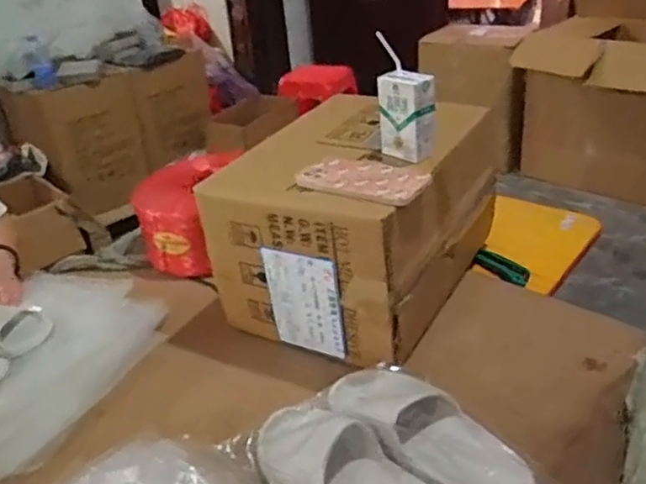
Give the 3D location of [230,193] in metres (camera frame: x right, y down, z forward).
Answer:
(-0.117, -0.061, 0.802)

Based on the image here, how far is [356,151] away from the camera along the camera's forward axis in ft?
2.835

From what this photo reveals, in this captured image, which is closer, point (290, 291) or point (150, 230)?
point (290, 291)

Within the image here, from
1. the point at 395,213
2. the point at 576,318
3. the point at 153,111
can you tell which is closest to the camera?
the point at 395,213

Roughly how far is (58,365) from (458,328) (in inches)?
21.18

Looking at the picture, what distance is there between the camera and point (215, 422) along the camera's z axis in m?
0.758

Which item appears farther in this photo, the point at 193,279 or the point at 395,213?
the point at 193,279

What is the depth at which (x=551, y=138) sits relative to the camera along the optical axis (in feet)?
7.150

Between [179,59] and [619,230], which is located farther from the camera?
[179,59]

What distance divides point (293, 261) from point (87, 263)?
0.489 meters

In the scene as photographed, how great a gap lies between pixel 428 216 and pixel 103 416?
0.470 m

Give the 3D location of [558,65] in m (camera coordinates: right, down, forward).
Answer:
(0.788, -0.588, 2.073)

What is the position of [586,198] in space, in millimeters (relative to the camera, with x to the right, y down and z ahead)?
(900, -148, 2116)

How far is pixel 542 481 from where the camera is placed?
66.1 cm

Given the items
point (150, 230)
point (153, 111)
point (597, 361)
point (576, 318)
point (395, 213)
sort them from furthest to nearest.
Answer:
point (153, 111)
point (150, 230)
point (576, 318)
point (597, 361)
point (395, 213)

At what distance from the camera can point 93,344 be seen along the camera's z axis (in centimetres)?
87.9

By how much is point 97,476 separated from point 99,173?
6.111 feet

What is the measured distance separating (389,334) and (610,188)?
1.585 m

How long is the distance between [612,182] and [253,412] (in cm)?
170.6

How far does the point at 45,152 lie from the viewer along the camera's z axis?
2281mm

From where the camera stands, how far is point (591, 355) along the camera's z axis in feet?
2.595

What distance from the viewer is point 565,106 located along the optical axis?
2116mm

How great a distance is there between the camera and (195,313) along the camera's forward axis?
3.236 ft
